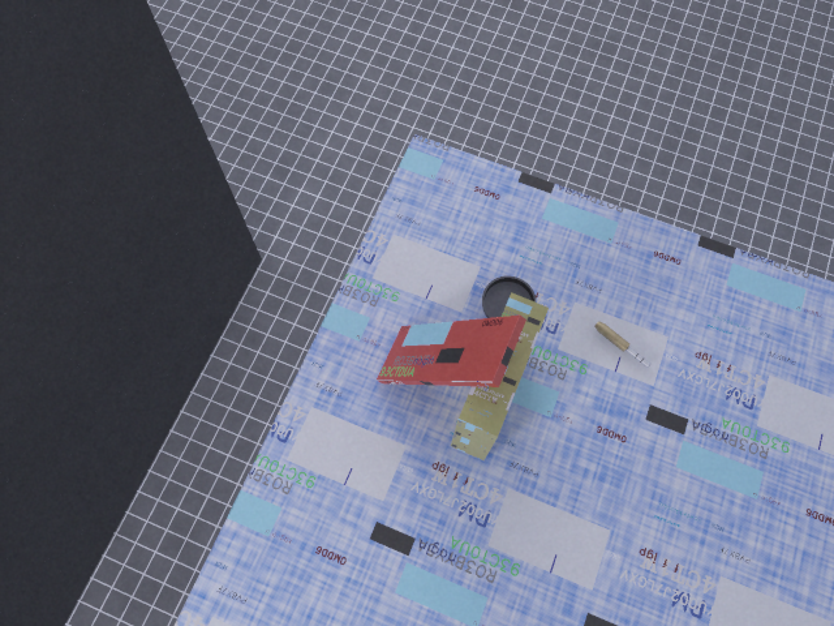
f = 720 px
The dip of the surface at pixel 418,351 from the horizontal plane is 54 degrees.
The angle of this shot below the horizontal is 69 degrees.
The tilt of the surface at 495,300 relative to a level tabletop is 0 degrees.
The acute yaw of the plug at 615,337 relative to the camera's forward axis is 49 degrees.
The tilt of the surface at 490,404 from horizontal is 0 degrees.
